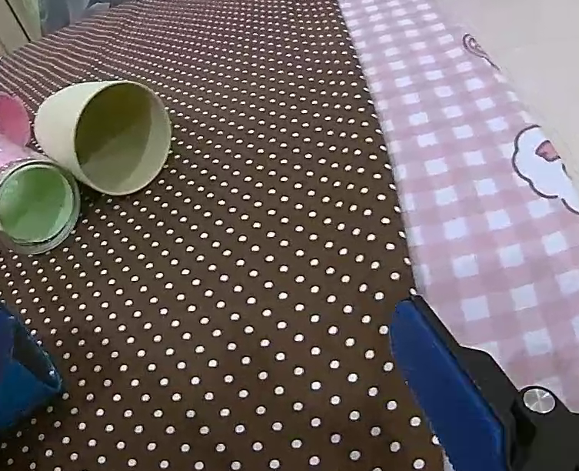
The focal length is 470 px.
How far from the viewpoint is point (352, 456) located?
170 millimetres

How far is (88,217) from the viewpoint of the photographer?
314 millimetres

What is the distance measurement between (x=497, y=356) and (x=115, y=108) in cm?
29.0

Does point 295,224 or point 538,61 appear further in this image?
point 538,61

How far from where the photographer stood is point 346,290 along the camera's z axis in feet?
0.731

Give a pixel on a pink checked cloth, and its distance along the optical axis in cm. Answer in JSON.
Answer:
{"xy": [489, 172], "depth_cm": 24.8}

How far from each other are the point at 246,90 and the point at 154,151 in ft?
0.315

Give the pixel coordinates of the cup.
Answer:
(13,374)

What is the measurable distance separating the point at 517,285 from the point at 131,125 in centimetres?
27.7

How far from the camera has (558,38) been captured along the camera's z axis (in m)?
1.436

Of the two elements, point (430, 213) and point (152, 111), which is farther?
point (152, 111)

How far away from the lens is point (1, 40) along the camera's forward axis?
200.4 centimetres

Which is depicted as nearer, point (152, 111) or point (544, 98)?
point (152, 111)

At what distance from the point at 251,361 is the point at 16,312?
16.5 cm

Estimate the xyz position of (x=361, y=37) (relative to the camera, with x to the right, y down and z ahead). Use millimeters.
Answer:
(67, -167, 383)

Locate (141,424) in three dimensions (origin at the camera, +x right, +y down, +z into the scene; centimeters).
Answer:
(-6.4, 8.9, 19.9)

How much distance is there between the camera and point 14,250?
0.283 meters

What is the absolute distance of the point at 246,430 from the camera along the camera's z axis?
0.618ft

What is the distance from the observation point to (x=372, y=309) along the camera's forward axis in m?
0.211
